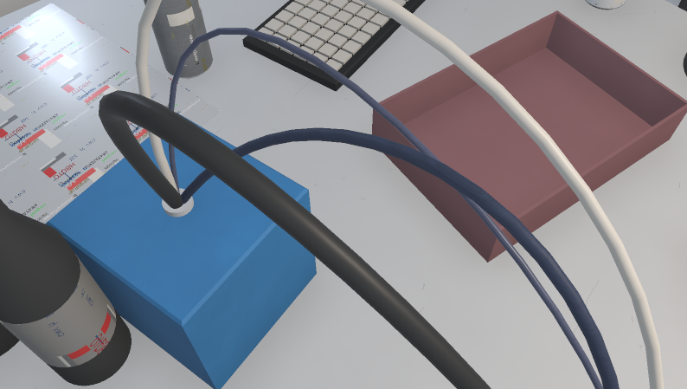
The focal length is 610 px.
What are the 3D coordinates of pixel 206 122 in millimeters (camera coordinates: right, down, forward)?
(-143, -75, 630)

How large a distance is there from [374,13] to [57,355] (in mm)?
490

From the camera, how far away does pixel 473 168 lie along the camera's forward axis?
0.587 meters

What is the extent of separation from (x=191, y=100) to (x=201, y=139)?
0.469 meters

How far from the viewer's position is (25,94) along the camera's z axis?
656 mm

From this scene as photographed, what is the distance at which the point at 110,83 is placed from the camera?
0.665 meters

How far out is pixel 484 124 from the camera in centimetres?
62.0

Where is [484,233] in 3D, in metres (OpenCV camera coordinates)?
(0.119, 0.033, 0.510)

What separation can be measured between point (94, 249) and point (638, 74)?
0.523 m

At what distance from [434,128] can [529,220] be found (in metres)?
0.150

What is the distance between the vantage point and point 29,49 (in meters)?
0.698

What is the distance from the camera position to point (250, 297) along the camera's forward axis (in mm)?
429

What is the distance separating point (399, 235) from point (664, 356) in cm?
23.3

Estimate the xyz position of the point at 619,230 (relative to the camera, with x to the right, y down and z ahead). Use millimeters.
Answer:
(250, 33, 547)

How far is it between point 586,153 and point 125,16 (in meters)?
0.550

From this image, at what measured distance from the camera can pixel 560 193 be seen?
20.30 inches

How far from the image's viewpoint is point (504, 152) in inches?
23.57

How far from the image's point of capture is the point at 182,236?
1.313 feet
